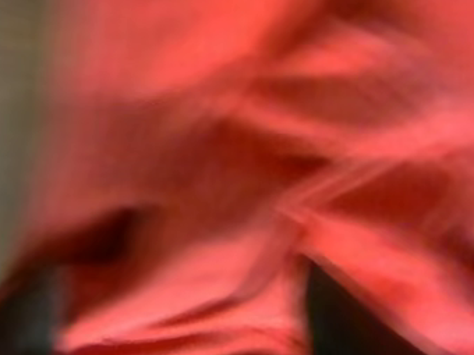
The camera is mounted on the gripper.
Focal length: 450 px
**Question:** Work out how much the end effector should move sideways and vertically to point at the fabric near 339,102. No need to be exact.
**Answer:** 0.06 metres right and 0.01 metres up, then it's aligned.

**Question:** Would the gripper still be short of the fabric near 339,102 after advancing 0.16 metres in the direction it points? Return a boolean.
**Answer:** False

